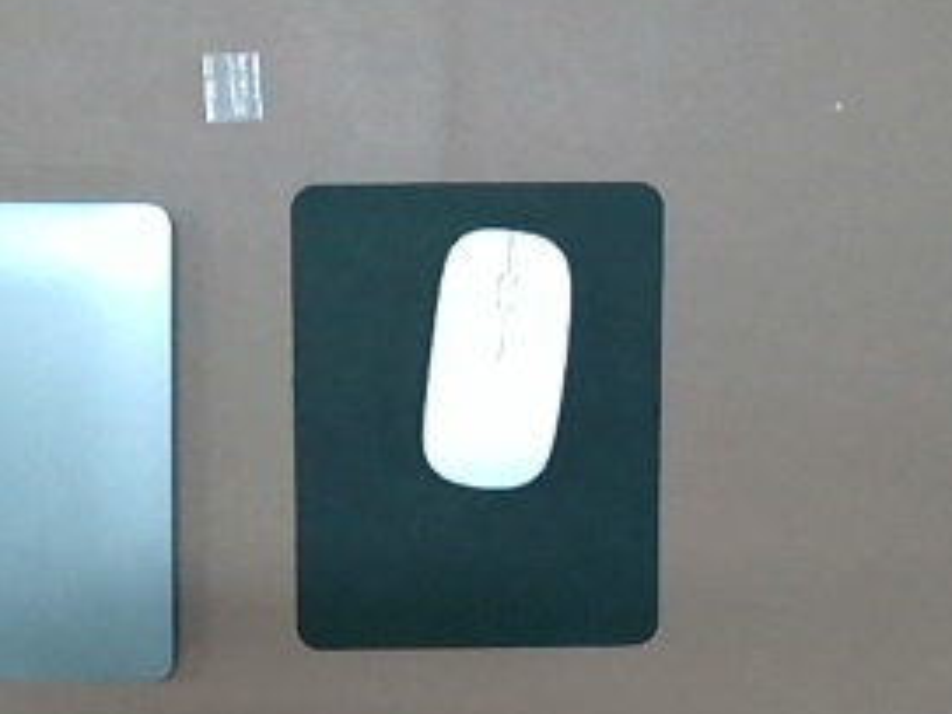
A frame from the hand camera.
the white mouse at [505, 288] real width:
60 mm
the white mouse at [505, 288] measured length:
114 mm
